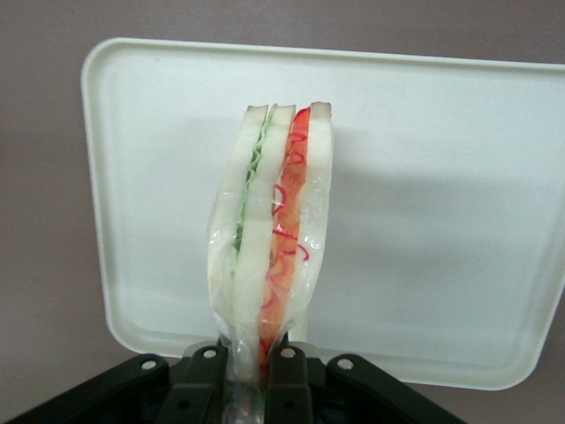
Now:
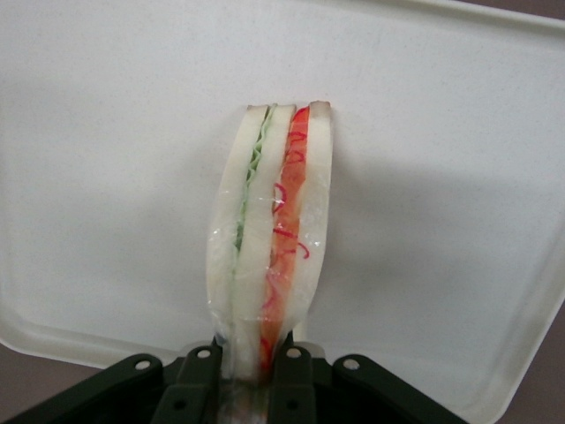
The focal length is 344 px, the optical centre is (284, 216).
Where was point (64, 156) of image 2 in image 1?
[170, 197]
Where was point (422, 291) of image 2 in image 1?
[455, 272]
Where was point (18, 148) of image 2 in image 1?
[137, 195]
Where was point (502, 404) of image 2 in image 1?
[532, 359]
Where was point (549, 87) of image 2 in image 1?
[535, 109]
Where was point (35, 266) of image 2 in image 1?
[149, 284]
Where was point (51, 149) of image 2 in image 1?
[161, 193]
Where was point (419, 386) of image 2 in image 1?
[462, 351]
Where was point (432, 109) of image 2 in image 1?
[448, 134]
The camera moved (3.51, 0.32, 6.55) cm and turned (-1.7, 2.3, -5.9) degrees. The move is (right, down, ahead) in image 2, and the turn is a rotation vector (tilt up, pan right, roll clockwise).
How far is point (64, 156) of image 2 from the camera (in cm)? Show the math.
Match in image 1: (170, 197)
Lens distortion: small
With the camera's turn undone = (170, 197) rotated by (1.7, -2.3, 5.9) degrees = (157, 174)
Shift in x = 157 - 64 = 93 px
Pixels from centre = 157 - 284 = -127 px
Depth = (focal length * move right - pixels from centre * move ahead) / shift = (344 * 3.51 - (-127) * 6.55) / 93 = (1207.44 - (-831.85)) / 93 = 2039.29 / 93 = 21.9 cm
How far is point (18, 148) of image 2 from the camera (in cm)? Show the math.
Match in image 1: (137, 195)
Lens distortion: small
With the camera's turn undone = (137, 195) rotated by (1.7, -2.3, 5.9) degrees = (123, 168)
Shift in x = 123 - 18 = 105 px
Pixels from centre = 123 - 284 = -161 px
Depth = (focal length * move right - pixels from centre * move ahead) / shift = (344 * 3.51 - (-161) * 6.55) / 105 = (1207.44 - (-1054.55)) / 105 = 2261.99 / 105 = 21.5 cm
